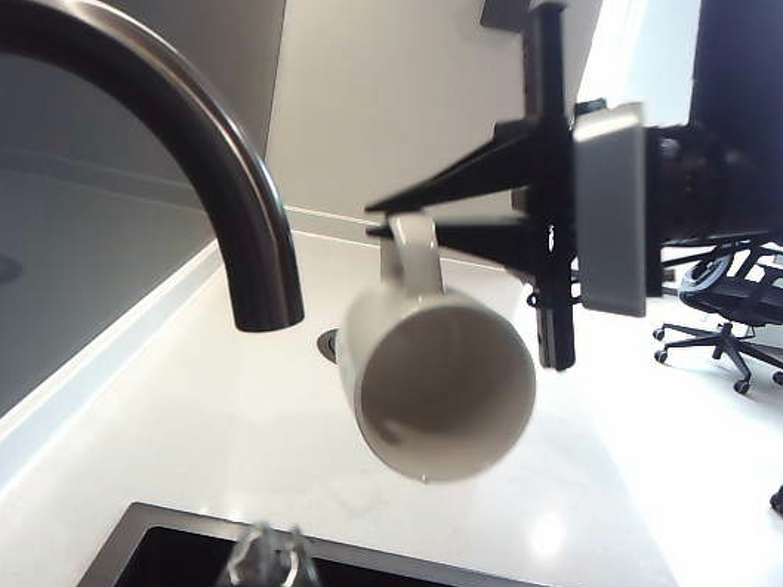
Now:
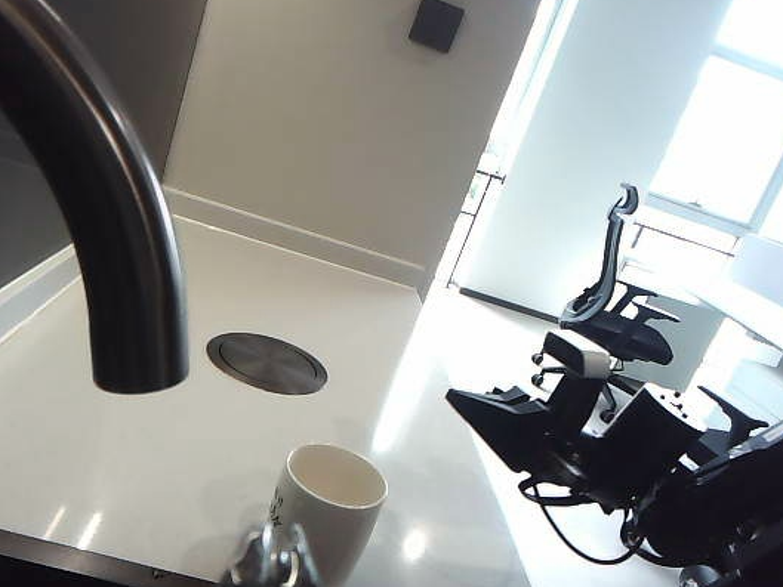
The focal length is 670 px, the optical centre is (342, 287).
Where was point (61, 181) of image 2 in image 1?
[196, 174]
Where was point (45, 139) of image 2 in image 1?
[182, 145]
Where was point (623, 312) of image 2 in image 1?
[748, 276]
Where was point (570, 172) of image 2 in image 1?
hidden
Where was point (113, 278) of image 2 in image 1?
[240, 243]
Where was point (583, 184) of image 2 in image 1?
hidden
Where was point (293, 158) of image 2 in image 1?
[380, 159]
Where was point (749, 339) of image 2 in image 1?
out of view
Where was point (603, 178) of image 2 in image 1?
hidden
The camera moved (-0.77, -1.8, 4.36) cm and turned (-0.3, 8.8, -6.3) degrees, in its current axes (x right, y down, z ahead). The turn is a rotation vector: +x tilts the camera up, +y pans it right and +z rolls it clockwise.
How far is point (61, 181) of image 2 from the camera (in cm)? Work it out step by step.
In image 1: (196, 174)
Lens distortion: small
Corrected for the turn = (196, 174) rotated by (0.3, -8.8, 6.3) degrees = (98, 143)
Shift in y = 143 - 181 = -38 px
Pixels from centre = 143 - 287 = -144 px
Depth = (focal length * move down - pixels from centre * move ahead) / shift = (670 * (-1.8) - (-144) * 4.36) / (-38) = (-1206 - (-627.84)) / (-38) = -578.16 / (-38) = 15.2 cm
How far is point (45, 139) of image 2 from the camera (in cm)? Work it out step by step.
In image 1: (182, 145)
Lens distortion: small
Corrected for the turn = (182, 145) rotated by (0.3, -8.8, 6.3) degrees = (86, 111)
Shift in x = 86 - 45 = 41 px
Pixels from centre = 86 - 342 = -256 px
Depth = (focal length * move right - pixels from centre * move ahead) / shift = (670 * (-0.77) - (-256) * 4.36) / 41 = (-515.9 - (-1116.16)) / 41 = 600.26 / 41 = 14.6 cm
